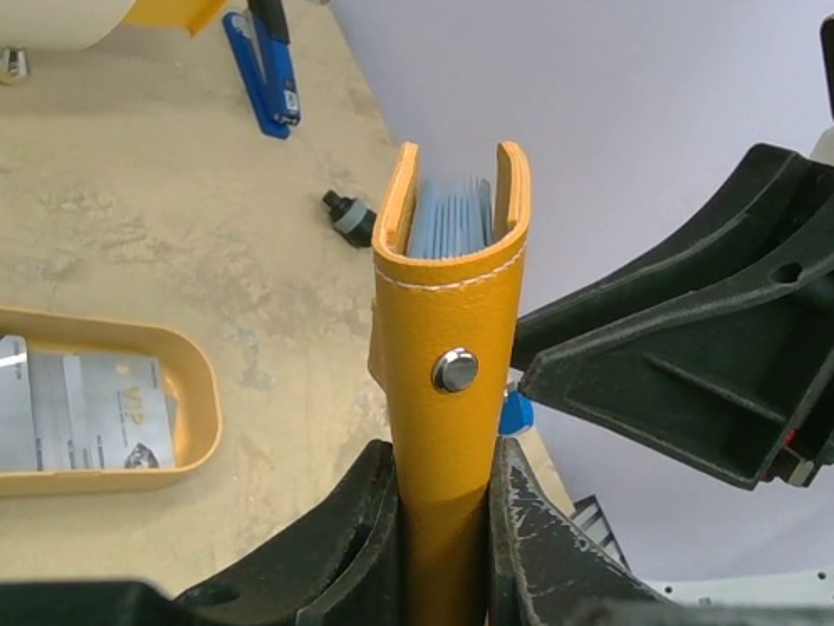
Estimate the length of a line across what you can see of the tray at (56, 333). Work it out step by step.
True size: about 10.9 cm
Edge pixels: (36, 311), (36, 494)
Apparent size = 494 - 311 = 183 px
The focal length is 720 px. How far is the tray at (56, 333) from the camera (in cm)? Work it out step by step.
Depth = focal length * true size / apparent size = 720 * 10.9 / 183 = 42.9 cm
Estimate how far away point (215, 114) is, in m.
0.674
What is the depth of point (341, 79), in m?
0.872
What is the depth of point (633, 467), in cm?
83.0
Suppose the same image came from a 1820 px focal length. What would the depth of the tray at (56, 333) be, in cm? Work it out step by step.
Depth = focal length * true size / apparent size = 1820 * 10.9 / 183 = 108.4 cm
